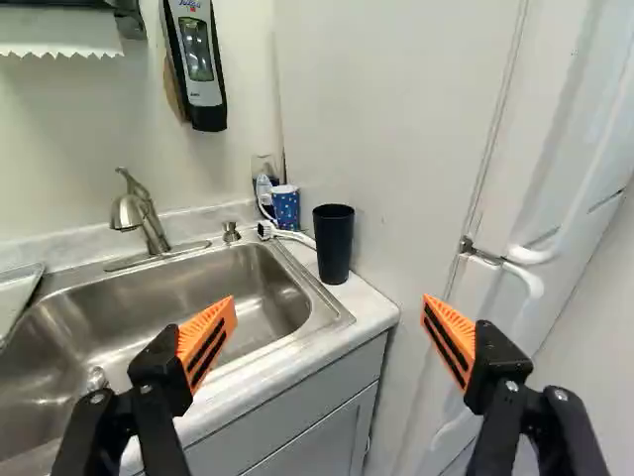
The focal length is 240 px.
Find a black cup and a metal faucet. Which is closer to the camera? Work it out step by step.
Black cup: pixel (335, 243), depth ≈ 48.0 cm
Metal faucet: pixel (150, 226), depth ≈ 58.0 cm
Depths: 48.0 < 58.0
Closer: black cup
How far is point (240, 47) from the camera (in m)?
0.638
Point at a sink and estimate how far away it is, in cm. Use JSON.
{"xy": [198, 279], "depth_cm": 67.8}
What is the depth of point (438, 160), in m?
0.327
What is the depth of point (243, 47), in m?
0.641
